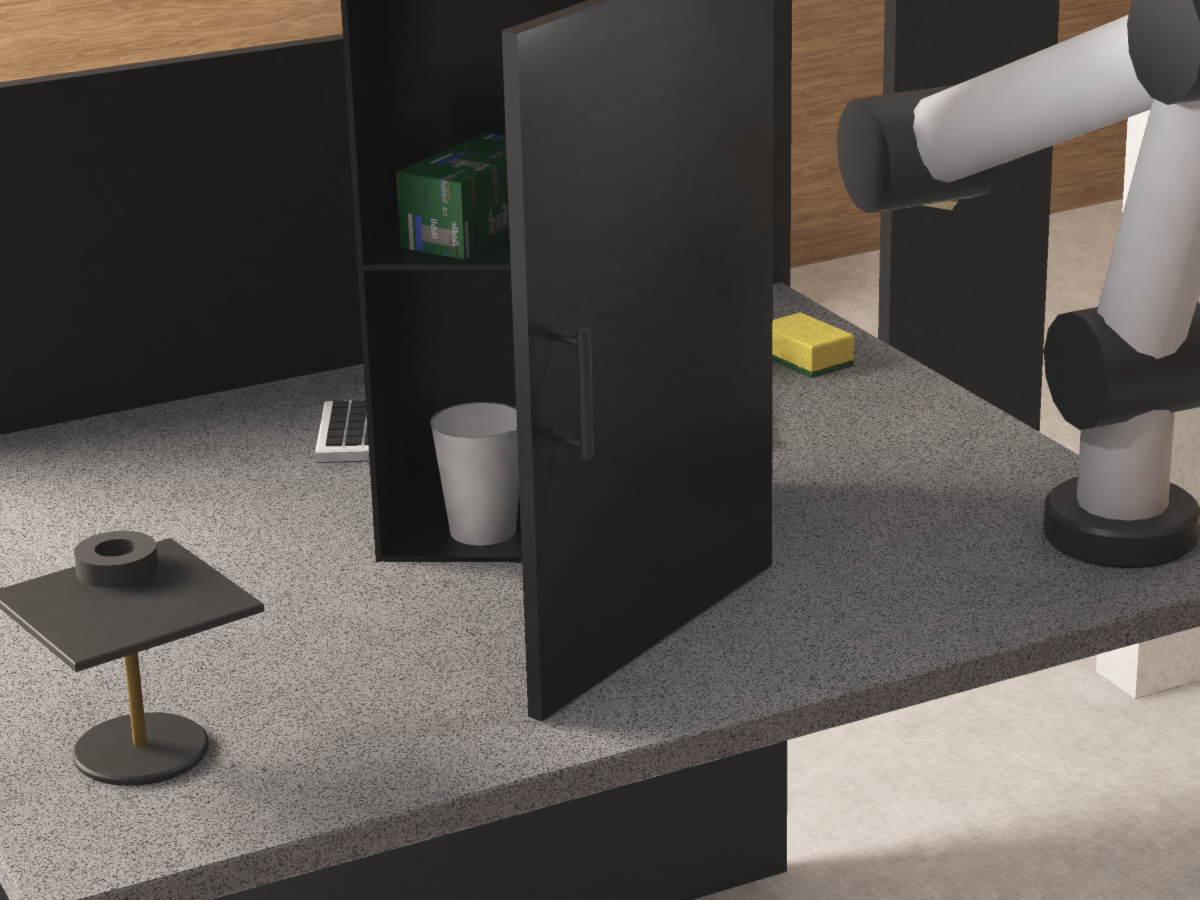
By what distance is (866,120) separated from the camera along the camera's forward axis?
2386 mm

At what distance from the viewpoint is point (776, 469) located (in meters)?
2.55

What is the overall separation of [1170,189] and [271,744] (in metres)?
0.86

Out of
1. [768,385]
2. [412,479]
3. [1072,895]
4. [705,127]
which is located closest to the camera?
[705,127]

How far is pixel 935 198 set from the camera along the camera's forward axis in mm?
2408

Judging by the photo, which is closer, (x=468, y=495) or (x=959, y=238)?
(x=468, y=495)

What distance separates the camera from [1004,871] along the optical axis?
334.5cm

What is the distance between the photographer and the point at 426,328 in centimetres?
247.2

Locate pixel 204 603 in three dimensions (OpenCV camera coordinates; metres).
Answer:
(-0.300, 0.116, 2.003)

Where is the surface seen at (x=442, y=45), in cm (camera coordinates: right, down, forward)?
(-14.1, -36.2, 236.3)

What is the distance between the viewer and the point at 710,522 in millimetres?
2243

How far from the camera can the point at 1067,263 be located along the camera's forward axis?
545.5 centimetres

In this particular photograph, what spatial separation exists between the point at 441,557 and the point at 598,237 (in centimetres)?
46.5

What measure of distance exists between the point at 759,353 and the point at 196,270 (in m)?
0.72

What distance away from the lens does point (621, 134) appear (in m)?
2.01

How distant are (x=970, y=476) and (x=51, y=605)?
36.66 inches
